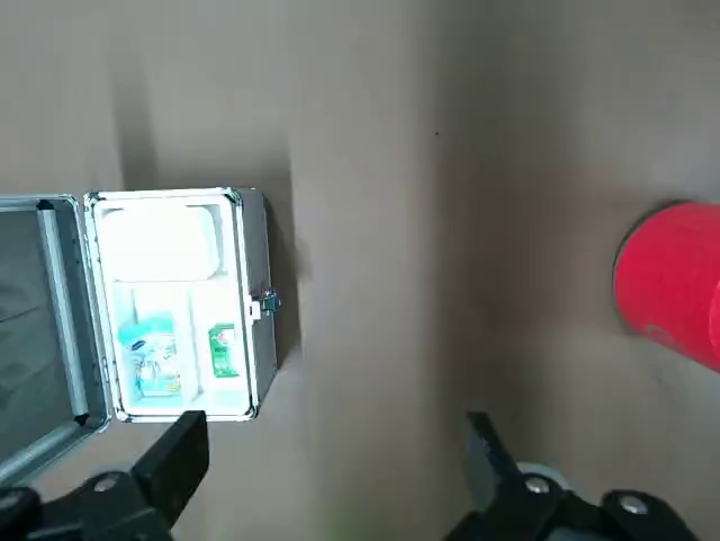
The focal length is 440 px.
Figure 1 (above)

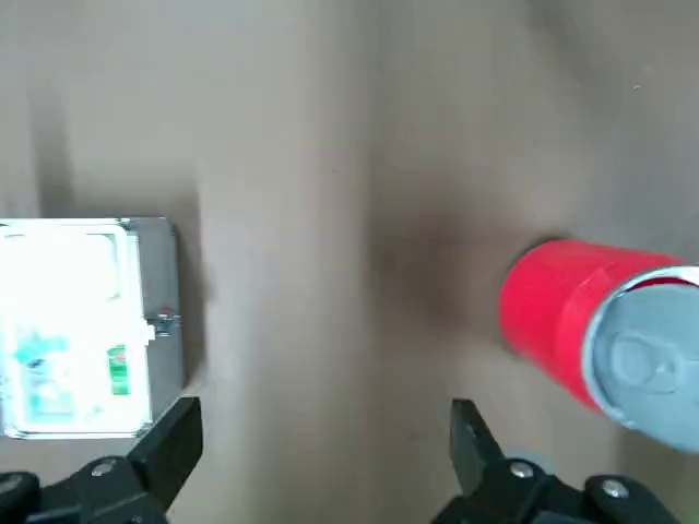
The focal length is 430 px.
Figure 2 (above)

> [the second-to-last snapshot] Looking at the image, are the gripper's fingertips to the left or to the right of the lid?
right
